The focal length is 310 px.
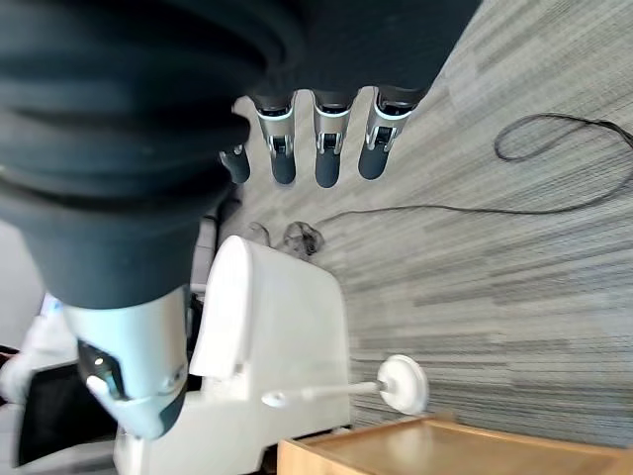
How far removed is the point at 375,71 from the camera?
0.248 feet

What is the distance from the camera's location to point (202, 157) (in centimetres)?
5.8

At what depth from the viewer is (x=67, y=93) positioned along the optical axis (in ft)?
0.138

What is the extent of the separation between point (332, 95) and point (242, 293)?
2.509 feet

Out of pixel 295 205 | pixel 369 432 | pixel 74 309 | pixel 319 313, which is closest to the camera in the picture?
pixel 74 309

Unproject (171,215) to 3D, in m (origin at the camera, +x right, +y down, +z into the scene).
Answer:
(-0.024, -0.007, 0.058)

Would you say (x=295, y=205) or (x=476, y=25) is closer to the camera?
(x=476, y=25)

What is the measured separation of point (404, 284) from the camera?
83.5cm

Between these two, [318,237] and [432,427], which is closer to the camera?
[432,427]

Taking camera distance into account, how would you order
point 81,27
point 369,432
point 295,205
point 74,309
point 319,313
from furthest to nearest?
1. point 295,205
2. point 319,313
3. point 369,432
4. point 74,309
5. point 81,27

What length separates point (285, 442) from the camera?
1.709 ft

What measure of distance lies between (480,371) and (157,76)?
0.783m

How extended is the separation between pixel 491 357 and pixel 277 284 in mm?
543

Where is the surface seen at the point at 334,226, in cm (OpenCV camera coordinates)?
(12.0, -9.6, 111.7)

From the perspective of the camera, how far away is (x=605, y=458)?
1.421 feet

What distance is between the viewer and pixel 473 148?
74.6cm

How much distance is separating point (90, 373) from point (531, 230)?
2.459 ft

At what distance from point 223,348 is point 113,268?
84.4cm

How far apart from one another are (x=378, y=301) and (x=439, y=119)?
1.695ft

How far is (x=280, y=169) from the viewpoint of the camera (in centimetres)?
16.8

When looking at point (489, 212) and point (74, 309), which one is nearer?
point (74, 309)

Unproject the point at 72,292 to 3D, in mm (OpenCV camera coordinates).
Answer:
(-45, 8, 62)

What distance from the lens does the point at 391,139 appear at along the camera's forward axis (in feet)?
0.487
